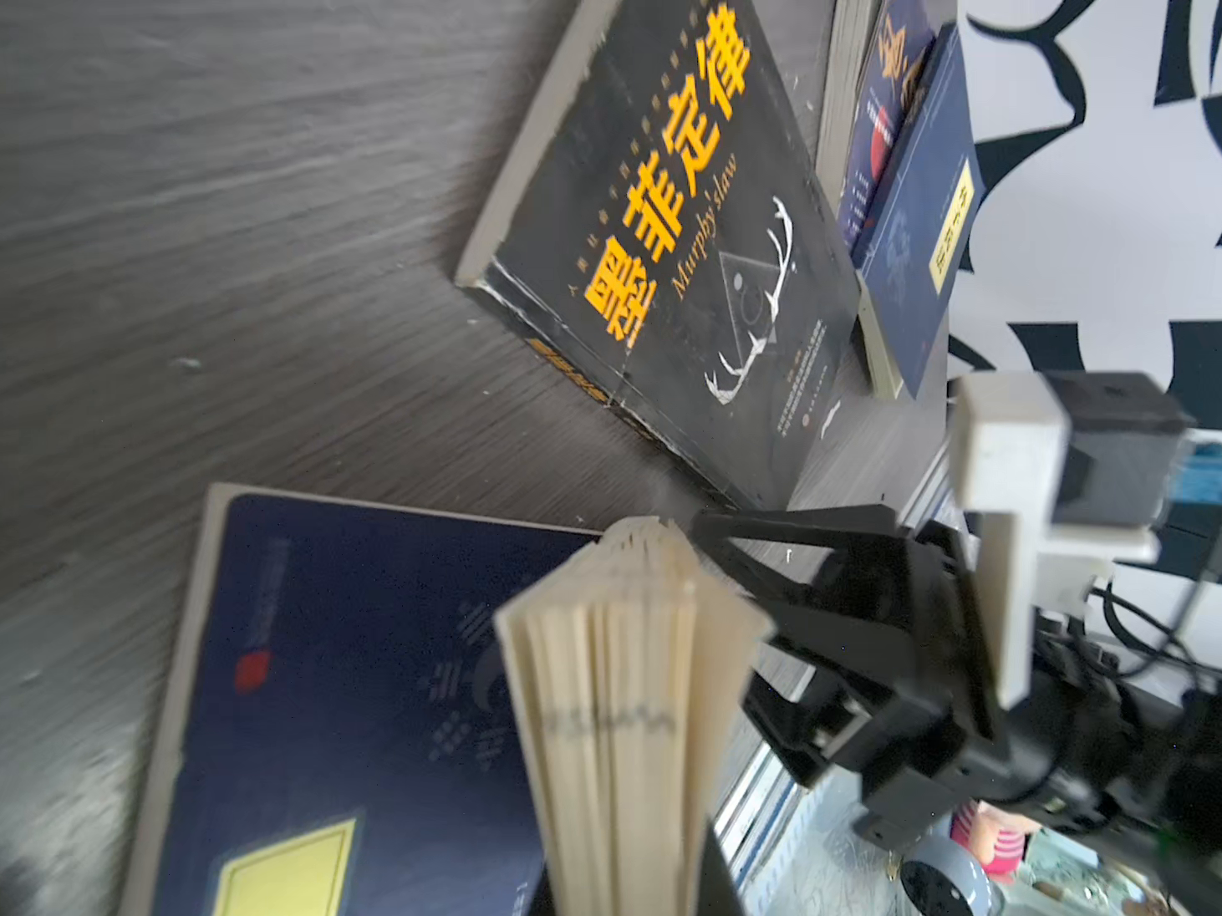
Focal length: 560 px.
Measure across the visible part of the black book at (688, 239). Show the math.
Actual size: about 14.8 cm
Edge pixels: (611, 406), (772, 59)
Size in the image = sqrt((772 - 611)^2 + (406 - 59)^2) = 383 px
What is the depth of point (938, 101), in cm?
35.5
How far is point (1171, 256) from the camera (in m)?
0.485
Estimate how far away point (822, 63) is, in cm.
29.8
